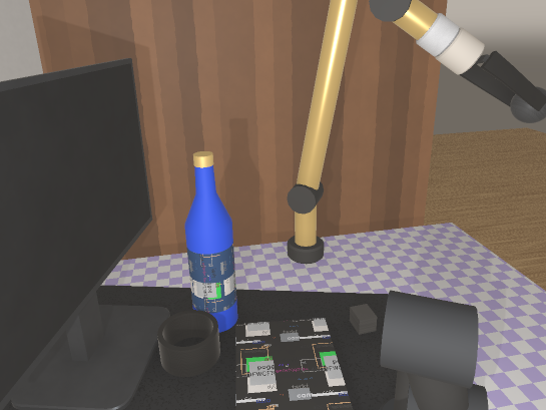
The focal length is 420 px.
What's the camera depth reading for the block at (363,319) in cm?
70.3 cm
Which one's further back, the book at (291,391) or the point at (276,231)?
the point at (276,231)
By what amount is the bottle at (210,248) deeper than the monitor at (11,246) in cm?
20.0 cm
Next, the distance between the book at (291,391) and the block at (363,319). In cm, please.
18.2 cm
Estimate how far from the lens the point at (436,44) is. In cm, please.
64.2 cm
